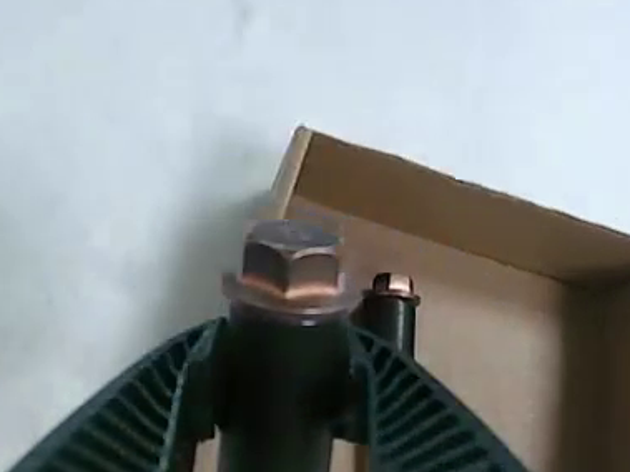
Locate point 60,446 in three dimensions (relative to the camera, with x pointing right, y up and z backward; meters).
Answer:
(-0.032, -0.026, -0.095)

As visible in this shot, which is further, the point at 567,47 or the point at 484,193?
the point at 567,47

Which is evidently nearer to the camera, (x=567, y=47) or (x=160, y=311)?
(x=160, y=311)

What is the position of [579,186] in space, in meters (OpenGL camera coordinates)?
(0.115, 0.021, -0.328)

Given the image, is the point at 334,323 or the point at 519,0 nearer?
the point at 334,323

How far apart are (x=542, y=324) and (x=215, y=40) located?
178 millimetres

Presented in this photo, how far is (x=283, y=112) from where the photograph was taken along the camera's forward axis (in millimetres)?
309

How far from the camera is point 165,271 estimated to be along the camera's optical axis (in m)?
0.272

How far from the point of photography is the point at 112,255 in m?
0.270

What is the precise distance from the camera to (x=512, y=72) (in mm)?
345

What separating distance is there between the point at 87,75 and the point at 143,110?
2.7 centimetres

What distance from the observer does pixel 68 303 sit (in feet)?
0.852

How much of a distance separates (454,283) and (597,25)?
167 millimetres

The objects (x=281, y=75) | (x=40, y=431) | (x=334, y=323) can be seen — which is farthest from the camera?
(x=281, y=75)

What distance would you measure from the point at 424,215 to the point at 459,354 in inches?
2.13

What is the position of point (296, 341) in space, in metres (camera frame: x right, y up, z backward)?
(-0.003, -0.016, -0.113)

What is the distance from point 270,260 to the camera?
0.111 m

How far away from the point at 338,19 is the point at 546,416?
189mm

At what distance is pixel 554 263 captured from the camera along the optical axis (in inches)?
11.58

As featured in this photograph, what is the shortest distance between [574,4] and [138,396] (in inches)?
13.24

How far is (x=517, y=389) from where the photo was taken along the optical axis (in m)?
0.283

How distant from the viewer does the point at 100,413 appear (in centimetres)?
10.1

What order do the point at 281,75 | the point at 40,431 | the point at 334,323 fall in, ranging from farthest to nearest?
the point at 281,75
the point at 40,431
the point at 334,323
